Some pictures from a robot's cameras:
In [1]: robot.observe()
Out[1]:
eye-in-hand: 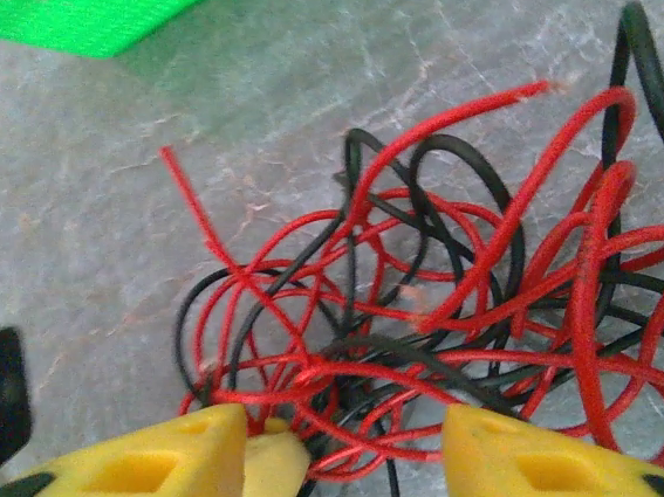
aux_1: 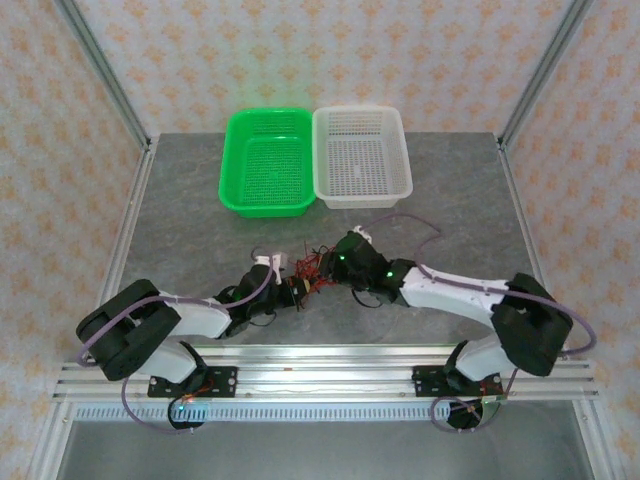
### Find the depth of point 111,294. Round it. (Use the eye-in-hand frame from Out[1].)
That's 30 centimeters.

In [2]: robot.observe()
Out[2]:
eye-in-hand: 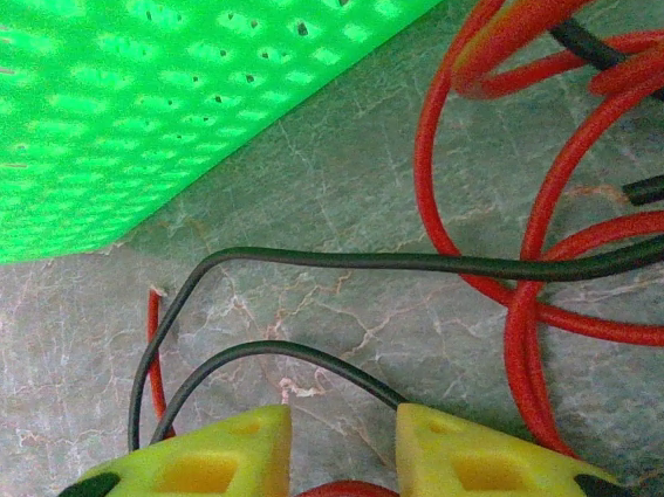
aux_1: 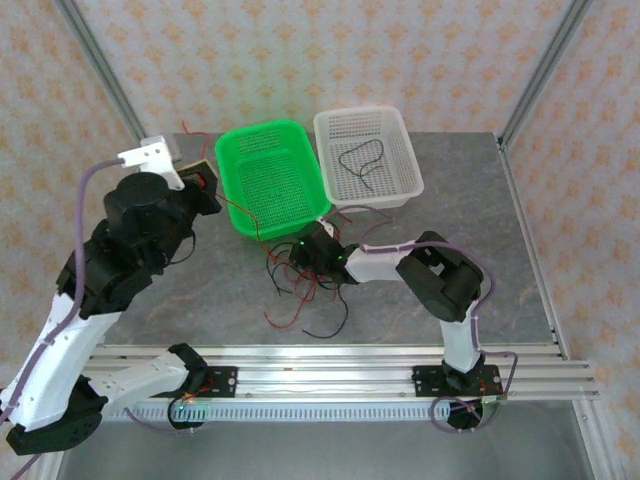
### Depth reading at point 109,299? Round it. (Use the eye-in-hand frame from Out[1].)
Estimated at 30 centimeters.

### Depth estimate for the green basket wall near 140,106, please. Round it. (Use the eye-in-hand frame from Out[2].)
Somewhere near 9 centimeters.

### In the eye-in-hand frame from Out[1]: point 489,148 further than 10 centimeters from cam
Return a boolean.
True

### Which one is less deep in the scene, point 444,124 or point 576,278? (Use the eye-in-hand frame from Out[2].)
It's point 576,278.

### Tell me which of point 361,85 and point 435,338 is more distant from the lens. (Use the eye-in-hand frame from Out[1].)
The farther one is point 361,85.

